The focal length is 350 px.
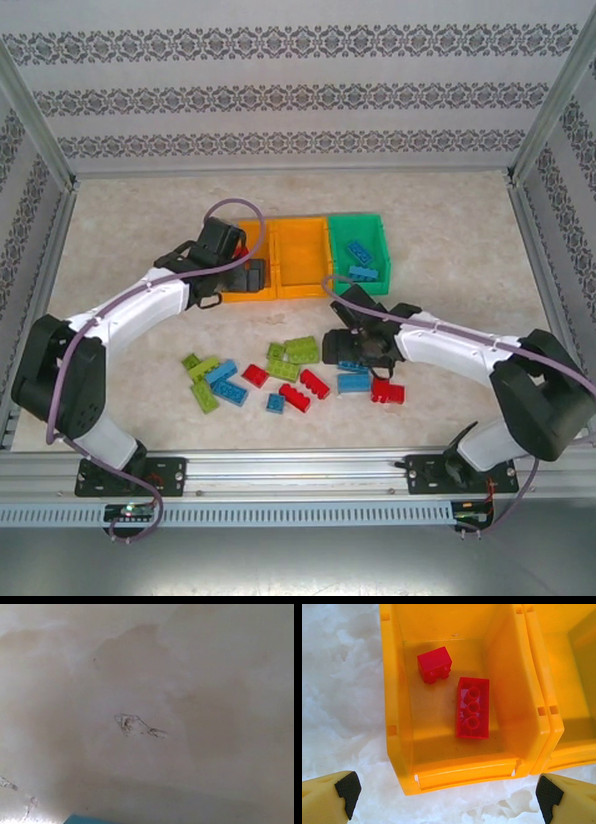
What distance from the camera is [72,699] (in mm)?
110

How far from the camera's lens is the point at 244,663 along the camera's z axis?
0.102 metres

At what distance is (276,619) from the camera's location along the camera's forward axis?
99mm

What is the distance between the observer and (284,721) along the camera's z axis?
0.102 metres

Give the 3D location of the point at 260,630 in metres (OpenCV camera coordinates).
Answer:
(0.032, -0.023, 0.100)

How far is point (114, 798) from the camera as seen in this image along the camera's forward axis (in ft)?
0.367

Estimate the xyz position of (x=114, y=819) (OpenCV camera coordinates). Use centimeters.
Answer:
(-1.1, 3.5, 11.3)

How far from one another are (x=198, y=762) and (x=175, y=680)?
0.026 m

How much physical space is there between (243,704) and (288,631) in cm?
2.3

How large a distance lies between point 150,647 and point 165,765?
0.037 metres

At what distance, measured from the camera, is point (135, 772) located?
11.0 cm

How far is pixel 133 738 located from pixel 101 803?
0.025 meters

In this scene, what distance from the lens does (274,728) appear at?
0.103 metres

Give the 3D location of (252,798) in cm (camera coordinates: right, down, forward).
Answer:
(3.2, 2.6, 10.6)

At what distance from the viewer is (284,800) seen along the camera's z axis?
0.105m

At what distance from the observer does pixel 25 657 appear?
0.361 feet

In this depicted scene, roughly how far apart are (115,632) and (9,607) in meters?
0.035
